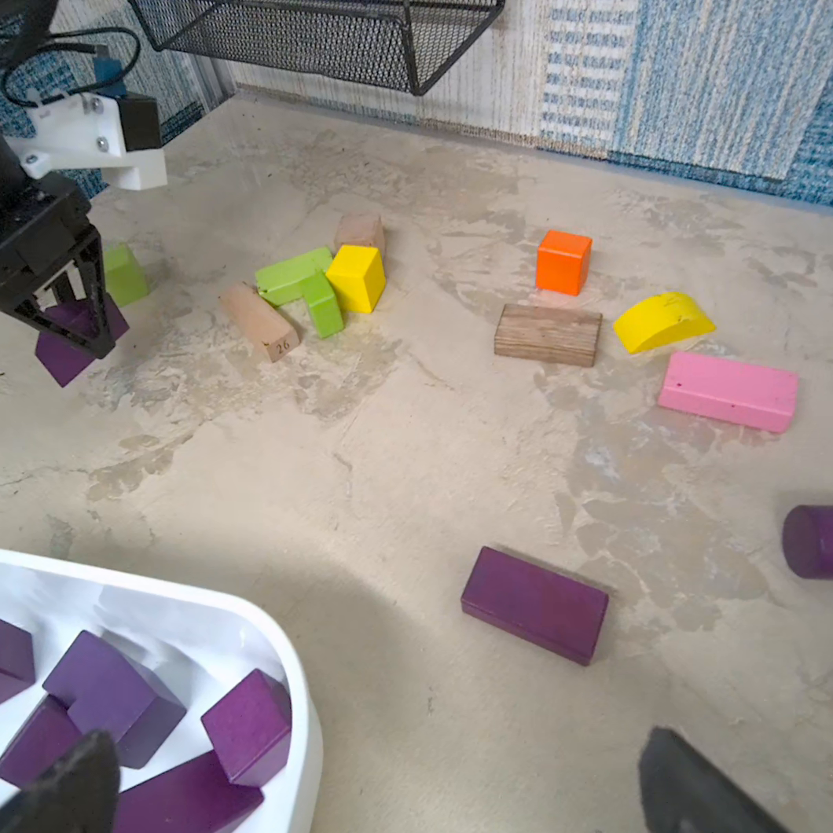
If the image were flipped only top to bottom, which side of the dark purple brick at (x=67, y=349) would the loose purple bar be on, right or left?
right

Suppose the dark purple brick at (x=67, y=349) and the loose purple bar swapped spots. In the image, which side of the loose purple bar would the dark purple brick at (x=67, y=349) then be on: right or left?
right

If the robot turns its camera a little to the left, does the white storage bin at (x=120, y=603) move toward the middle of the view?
yes

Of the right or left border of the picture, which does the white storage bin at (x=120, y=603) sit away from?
right

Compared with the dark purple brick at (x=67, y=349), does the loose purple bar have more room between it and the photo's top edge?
yes

